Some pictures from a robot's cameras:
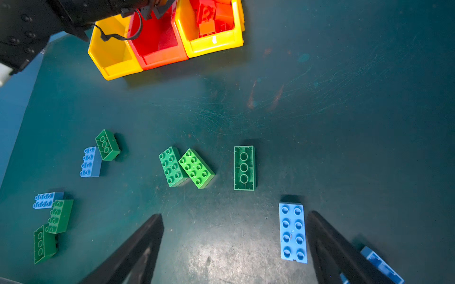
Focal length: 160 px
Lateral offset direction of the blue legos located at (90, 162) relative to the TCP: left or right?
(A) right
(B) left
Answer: (B)
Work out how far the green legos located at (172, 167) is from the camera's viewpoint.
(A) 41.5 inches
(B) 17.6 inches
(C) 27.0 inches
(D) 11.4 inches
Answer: (D)
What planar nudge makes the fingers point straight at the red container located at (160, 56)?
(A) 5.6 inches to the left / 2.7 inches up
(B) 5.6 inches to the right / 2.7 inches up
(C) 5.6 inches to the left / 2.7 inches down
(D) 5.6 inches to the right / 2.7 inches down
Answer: (A)
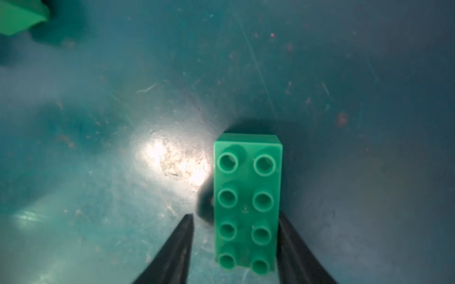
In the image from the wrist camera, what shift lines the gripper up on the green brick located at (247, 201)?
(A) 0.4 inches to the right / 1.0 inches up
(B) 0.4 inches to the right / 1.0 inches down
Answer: (A)
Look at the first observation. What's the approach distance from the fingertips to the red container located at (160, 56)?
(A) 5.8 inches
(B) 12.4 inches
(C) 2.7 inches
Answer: (B)
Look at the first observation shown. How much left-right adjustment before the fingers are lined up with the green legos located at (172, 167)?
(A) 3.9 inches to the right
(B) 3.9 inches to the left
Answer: (B)
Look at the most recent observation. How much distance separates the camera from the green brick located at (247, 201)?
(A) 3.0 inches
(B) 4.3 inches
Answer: (A)
